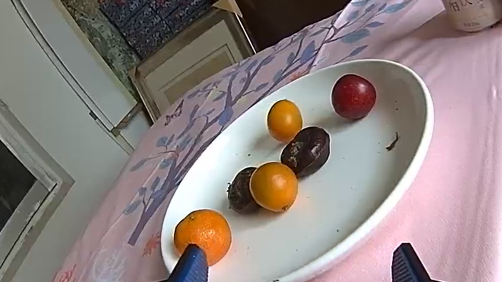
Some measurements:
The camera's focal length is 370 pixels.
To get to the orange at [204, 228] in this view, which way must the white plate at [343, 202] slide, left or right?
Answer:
left
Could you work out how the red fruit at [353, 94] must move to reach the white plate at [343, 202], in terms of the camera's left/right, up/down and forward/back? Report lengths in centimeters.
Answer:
left 1.4, down 8.4 and back 4.7
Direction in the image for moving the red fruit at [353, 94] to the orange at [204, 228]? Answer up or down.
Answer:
down
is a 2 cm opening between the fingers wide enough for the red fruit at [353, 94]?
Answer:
Nope
